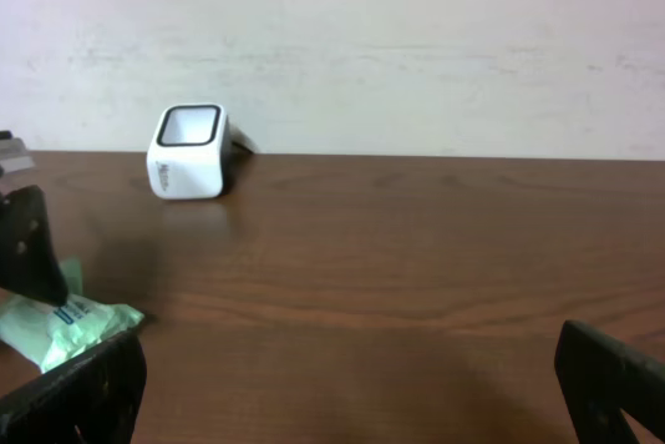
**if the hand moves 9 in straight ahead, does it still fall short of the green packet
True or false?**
false

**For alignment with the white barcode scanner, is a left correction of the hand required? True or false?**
true

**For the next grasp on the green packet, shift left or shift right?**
left

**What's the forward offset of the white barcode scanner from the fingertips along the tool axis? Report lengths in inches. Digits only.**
15.1

